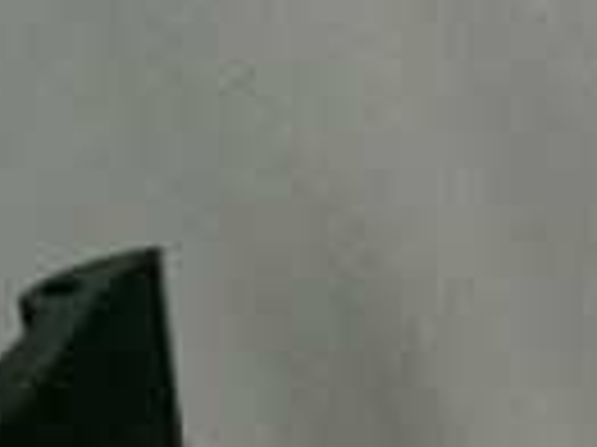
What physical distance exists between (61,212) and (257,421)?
4.5 centimetres

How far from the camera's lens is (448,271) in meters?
0.159

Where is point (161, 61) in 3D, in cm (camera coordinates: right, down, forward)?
(-2.1, -2.5, 16.1)

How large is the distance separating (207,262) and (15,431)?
0.086 meters

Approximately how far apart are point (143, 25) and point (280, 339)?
5.4cm

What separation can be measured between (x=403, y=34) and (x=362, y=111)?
0.014 m

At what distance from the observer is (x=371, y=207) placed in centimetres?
15.9

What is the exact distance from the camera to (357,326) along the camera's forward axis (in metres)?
0.160

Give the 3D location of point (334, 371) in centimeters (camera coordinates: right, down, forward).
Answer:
(0.6, 2.4, 16.0)

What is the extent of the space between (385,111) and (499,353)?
0.043 meters

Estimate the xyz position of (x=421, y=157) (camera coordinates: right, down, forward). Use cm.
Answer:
(2.0, -1.1, 15.9)

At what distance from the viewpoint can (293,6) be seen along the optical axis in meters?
0.160

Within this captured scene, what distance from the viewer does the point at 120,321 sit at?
9.6 cm

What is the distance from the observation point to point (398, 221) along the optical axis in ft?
0.522

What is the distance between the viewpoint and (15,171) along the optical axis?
0.532ft

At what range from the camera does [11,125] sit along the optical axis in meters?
0.162

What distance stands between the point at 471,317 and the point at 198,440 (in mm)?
48

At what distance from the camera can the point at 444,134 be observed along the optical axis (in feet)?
0.520
